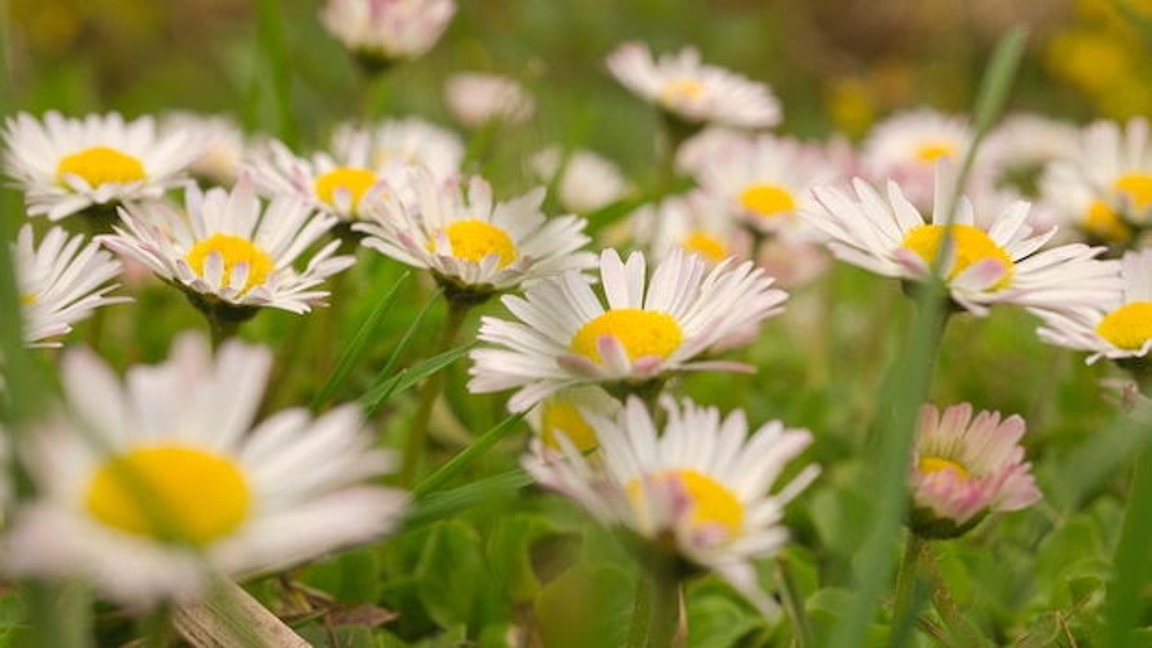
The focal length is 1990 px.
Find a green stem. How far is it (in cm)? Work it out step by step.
Position in the image: (431, 394)
Edge pixels: (403, 486), (459, 300)
Size in the image = sqrt((459 - 403)^2 + (486 - 300)^2) = 194 px
True size: about 1.6 cm
Depth = focal length * true size / size in the image = 1990 * 1.6 / 194 = 16.4 cm
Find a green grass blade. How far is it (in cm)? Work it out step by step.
Position in the image: (357, 347)
Edge pixels: (313, 411), (407, 273)
Size in the image = sqrt((407 - 313)^2 + (411 - 273)^2) = 167 px
True size: about 1.3 cm
Depth = focal length * true size / size in the image = 1990 * 1.3 / 167 = 15.5 cm
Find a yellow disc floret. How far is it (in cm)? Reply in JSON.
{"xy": [170, 494], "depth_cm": 11.1}
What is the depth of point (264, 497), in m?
0.112
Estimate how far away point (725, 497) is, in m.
0.125
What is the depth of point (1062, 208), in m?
0.219
